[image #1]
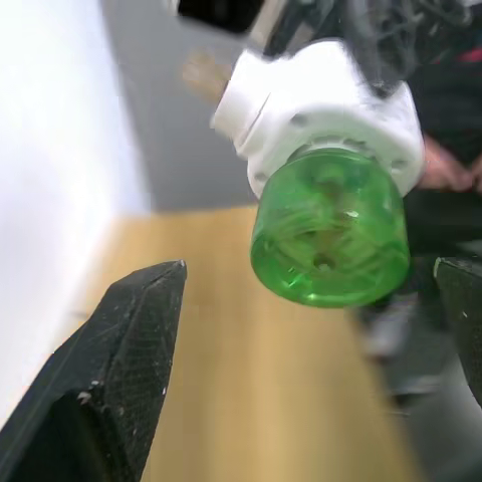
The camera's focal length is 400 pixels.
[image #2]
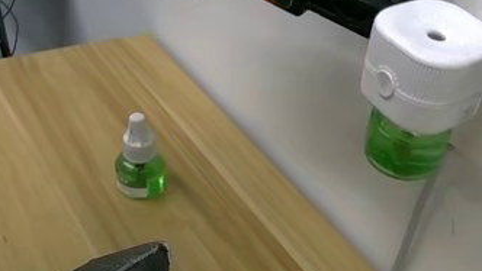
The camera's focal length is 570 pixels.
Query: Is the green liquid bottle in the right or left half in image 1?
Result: right
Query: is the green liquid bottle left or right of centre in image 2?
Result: left
